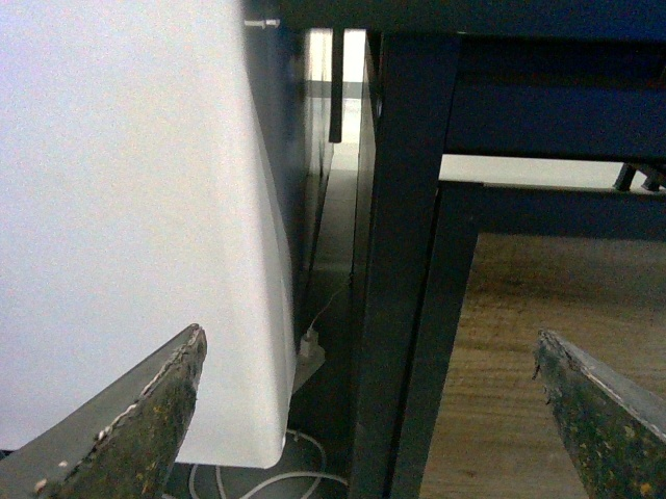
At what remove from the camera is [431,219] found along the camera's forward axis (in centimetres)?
27.9

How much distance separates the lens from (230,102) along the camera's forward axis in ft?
0.675

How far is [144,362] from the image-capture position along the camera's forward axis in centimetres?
8.0

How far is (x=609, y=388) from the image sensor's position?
3.00 inches

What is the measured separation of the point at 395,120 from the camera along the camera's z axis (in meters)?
0.235

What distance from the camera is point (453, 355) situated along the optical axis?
0.357 meters

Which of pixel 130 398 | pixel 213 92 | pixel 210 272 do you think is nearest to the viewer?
pixel 130 398

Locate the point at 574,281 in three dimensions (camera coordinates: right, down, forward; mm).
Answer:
(181, 21, 306)

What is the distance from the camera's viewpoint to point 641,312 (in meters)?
0.319

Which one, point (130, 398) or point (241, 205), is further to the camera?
point (241, 205)

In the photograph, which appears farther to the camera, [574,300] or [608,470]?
[574,300]

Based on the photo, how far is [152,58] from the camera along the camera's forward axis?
0.192 m

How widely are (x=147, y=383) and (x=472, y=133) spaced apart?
22.5cm

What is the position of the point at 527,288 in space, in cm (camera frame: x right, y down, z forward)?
(14.7, 2.6, 31.2)

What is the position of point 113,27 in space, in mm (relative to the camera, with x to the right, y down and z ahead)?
(-98, -102, 185)

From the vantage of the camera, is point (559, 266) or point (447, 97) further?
point (559, 266)

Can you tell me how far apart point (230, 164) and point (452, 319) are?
0.674ft

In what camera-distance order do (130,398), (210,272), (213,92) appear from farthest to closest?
(210,272), (213,92), (130,398)

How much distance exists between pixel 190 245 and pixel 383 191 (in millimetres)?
124

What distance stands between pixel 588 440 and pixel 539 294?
256mm

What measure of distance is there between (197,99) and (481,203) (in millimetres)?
180

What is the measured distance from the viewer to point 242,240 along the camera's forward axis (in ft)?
0.818

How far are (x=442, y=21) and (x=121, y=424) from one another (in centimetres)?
19.9
